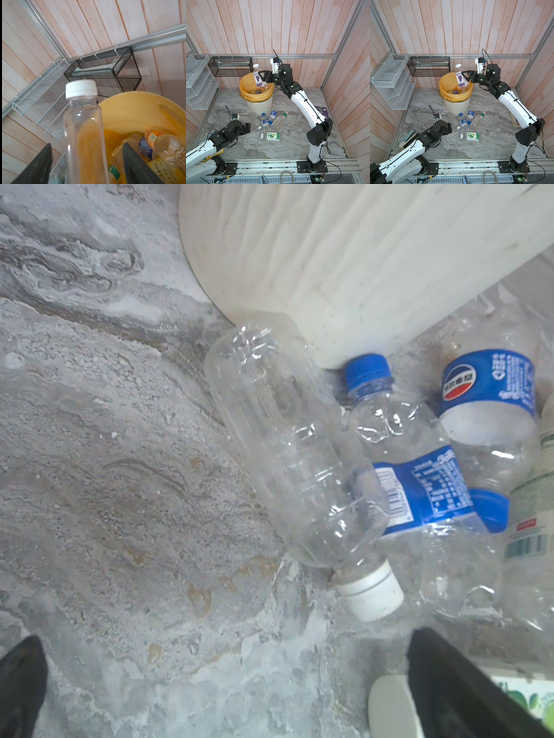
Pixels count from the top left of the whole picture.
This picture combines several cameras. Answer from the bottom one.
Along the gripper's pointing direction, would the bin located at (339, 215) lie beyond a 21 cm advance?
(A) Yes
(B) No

(B) No

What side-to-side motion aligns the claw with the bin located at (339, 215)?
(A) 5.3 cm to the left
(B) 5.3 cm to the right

(B) 5.3 cm to the right

